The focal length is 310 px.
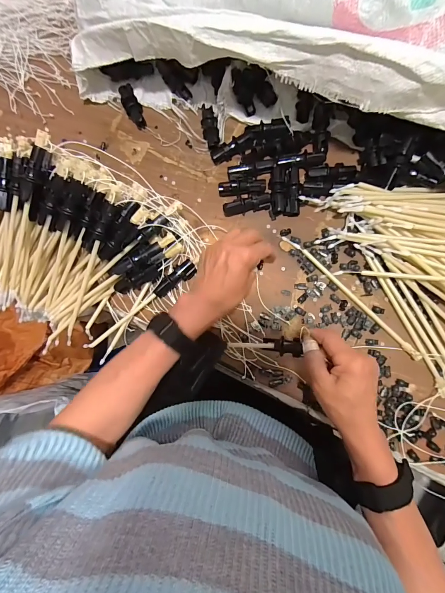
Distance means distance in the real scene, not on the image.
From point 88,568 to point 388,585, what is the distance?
186mm

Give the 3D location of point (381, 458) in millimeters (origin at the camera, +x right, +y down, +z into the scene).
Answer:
(154, 157, 298)

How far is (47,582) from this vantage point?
0.515ft

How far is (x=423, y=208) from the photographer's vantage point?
38.3cm

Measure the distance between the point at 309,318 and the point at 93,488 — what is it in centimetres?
30.7

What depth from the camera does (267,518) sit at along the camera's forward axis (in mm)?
205

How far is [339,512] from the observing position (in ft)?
0.79

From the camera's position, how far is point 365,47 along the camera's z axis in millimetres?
298

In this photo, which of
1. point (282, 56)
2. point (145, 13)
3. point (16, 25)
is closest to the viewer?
point (282, 56)

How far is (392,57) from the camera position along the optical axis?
0.967ft

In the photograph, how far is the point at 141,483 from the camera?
20.7 centimetres

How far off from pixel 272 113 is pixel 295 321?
12.26 inches

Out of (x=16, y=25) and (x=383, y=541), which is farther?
(x=16, y=25)

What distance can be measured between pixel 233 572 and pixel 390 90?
0.43 meters

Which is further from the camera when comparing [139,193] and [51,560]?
[139,193]

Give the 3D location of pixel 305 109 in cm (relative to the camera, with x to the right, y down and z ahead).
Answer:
(12.0, -27.2, 44.5)

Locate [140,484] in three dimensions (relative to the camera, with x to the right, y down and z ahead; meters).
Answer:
(-0.055, 0.126, 0.206)

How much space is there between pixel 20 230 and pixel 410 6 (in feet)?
1.69

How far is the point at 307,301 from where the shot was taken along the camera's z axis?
0.42 meters

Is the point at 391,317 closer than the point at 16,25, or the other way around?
the point at 391,317

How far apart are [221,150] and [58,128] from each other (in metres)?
0.27

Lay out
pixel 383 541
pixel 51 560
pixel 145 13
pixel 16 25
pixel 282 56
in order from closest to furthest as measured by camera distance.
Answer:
pixel 51 560
pixel 383 541
pixel 282 56
pixel 145 13
pixel 16 25

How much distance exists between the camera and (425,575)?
0.28 m
